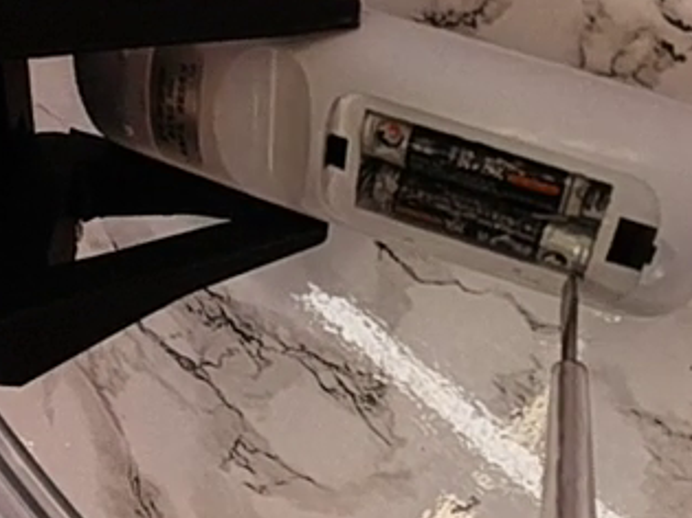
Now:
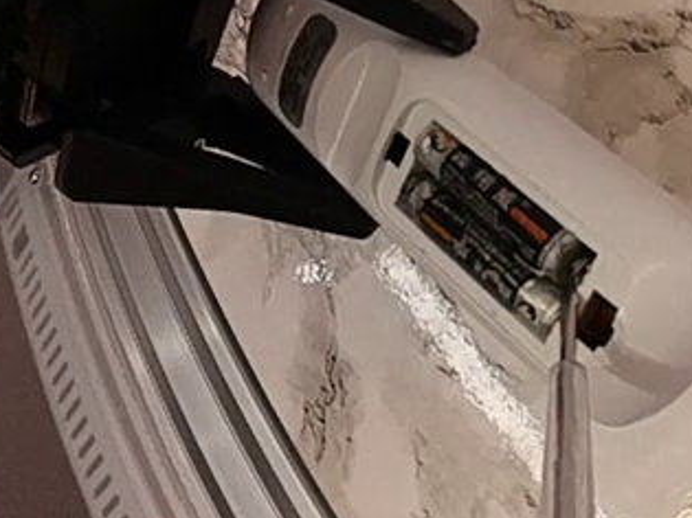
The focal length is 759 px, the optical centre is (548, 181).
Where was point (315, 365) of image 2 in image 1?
[122, 488]
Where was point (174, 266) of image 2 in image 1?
out of view
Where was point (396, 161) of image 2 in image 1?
moved
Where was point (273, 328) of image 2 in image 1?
[68, 451]
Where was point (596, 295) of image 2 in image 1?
moved
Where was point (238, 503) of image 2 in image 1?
out of view
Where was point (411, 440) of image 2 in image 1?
out of view
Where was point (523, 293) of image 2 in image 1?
moved
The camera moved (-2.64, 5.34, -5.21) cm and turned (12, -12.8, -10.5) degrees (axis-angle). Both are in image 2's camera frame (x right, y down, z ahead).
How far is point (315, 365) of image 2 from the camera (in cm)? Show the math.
Match in image 1: (122, 488)
Lens distortion: too large to triangulate
Estimated depth ~ 26.2 cm
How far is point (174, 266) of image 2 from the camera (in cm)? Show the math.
Match in image 1: out of view, so can't triangulate
Estimated depth ~ 30.3 cm
